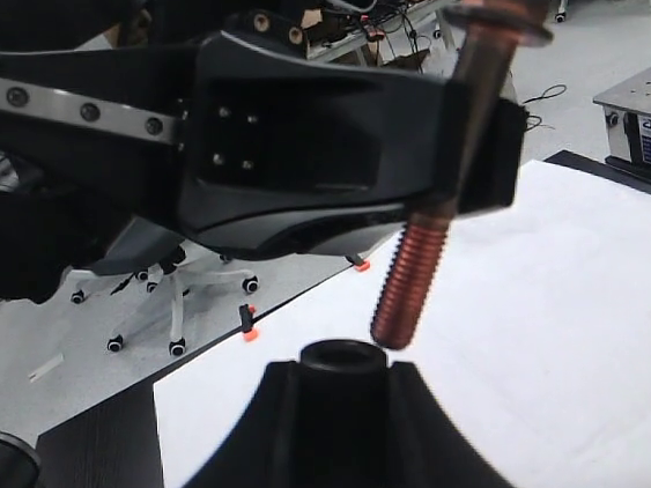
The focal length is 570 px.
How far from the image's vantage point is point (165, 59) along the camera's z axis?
5.46 inches

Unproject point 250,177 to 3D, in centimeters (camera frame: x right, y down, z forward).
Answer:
(-1.7, -1.5, 13.0)

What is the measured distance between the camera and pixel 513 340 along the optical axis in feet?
1.75

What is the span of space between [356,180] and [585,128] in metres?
2.19

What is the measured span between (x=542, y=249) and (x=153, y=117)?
556 mm

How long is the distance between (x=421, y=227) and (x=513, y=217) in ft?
2.02

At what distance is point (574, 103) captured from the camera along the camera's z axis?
224.8cm

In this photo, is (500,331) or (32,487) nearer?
(32,487)

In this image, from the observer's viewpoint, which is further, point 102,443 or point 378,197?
point 102,443

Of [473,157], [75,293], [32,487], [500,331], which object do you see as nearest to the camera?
[473,157]

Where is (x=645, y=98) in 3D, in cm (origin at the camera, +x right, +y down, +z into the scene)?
(38.9, -17.6, 68.4)

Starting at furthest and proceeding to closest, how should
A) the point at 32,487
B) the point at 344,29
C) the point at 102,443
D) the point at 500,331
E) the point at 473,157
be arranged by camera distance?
1. the point at 344,29
2. the point at 102,443
3. the point at 500,331
4. the point at 32,487
5. the point at 473,157

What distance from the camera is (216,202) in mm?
136

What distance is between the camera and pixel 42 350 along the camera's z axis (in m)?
2.74

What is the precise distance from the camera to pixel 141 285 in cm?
287.9

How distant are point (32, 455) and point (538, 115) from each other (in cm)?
224.4

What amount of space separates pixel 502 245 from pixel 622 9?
2.82m

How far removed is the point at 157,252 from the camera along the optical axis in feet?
6.46

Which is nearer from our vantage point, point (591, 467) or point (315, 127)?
point (315, 127)

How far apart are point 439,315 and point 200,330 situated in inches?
70.81

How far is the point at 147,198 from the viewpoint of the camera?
0.484 feet

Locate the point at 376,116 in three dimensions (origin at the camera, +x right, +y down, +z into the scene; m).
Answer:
(0.010, -0.025, 0.109)

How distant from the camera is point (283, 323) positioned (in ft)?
2.34
